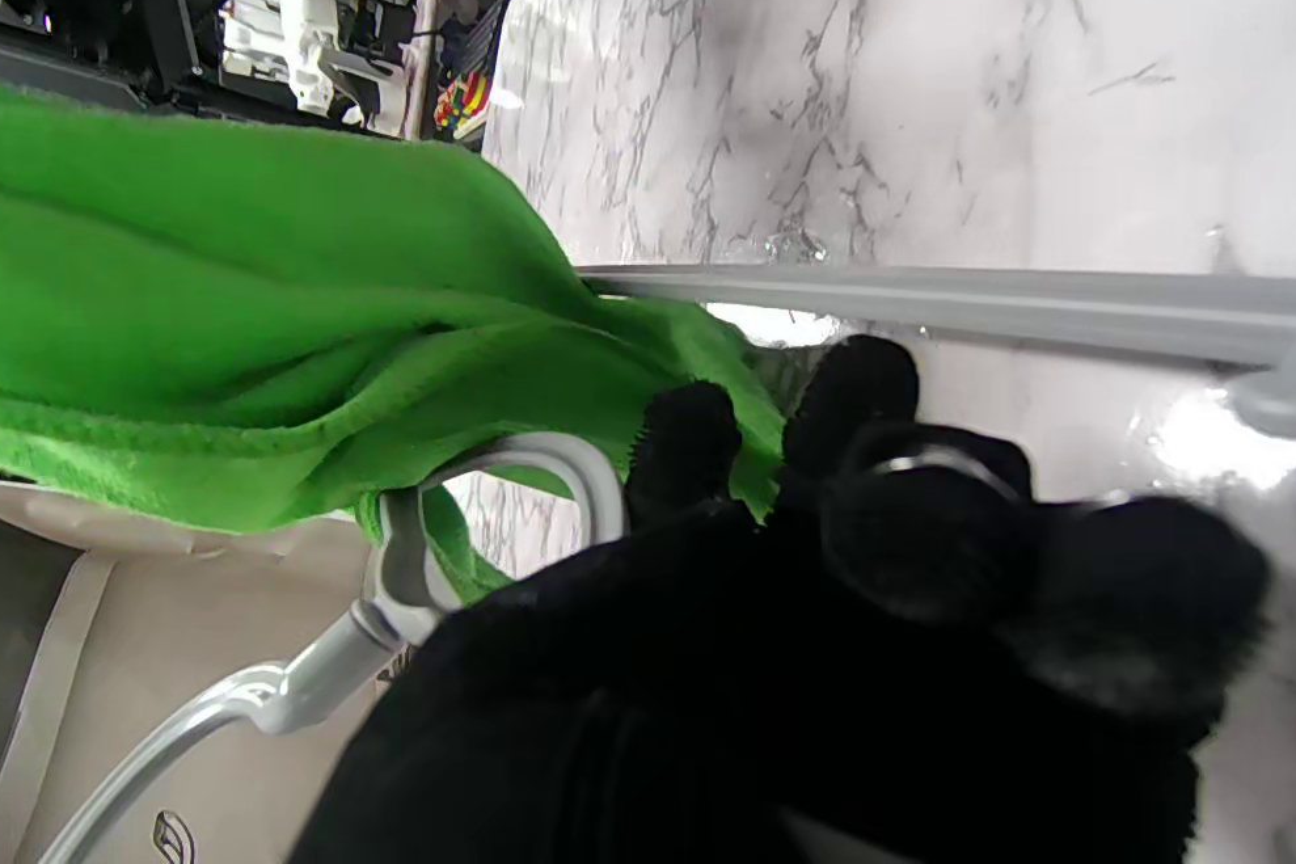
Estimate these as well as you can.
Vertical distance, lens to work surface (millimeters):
165
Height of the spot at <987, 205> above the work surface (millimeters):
0
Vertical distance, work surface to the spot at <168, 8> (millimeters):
210
